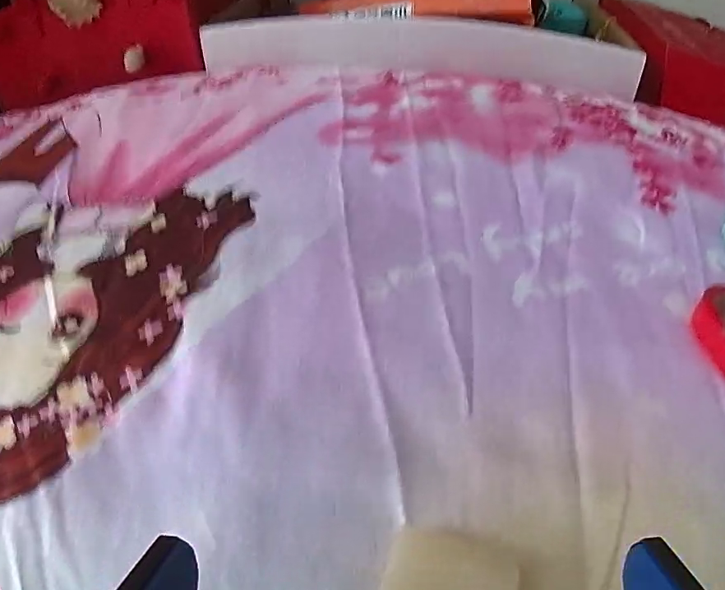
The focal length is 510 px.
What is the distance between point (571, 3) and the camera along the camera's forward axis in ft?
1.837

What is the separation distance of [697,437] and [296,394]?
16.1 centimetres

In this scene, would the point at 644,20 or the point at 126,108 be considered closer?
the point at 126,108

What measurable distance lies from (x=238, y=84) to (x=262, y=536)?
355mm

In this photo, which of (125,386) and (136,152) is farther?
(136,152)

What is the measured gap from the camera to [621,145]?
0.317 meters

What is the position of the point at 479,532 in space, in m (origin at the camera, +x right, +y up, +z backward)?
(0.037, -0.076, -0.146)

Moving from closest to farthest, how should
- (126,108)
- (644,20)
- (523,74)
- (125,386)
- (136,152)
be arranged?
1. (125,386)
2. (136,152)
3. (126,108)
4. (523,74)
5. (644,20)

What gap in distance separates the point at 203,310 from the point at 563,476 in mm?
160

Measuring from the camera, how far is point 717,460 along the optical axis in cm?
15.6

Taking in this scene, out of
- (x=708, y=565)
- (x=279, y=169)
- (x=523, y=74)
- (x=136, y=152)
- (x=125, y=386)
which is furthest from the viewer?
(x=523, y=74)

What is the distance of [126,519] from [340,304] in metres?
0.121

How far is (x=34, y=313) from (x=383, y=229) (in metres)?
0.183

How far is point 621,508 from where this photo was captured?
147mm

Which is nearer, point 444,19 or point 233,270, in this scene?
point 233,270

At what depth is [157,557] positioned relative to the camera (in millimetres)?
87

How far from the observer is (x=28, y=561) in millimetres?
138

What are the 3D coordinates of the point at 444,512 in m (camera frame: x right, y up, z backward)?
(0.026, -0.070, -0.152)

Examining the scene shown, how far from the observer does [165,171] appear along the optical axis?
0.972ft

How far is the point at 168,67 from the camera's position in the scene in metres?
0.449

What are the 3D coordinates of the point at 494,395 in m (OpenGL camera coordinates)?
(0.049, -0.037, -0.181)

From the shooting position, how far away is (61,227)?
26.6cm

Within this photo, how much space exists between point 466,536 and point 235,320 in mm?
126
